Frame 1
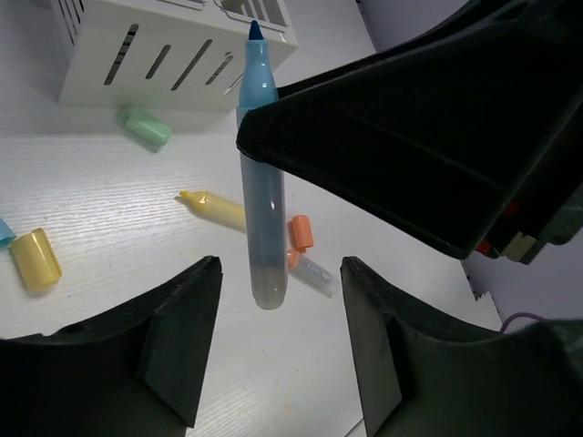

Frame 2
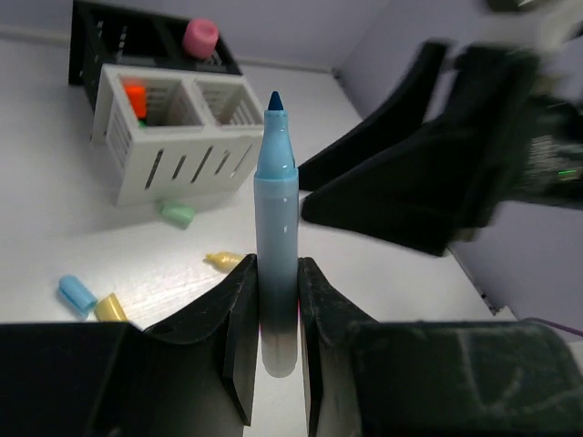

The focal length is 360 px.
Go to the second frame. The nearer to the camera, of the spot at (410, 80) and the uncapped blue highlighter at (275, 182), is the uncapped blue highlighter at (275, 182).
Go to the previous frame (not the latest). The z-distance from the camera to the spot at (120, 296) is 11.6 in.
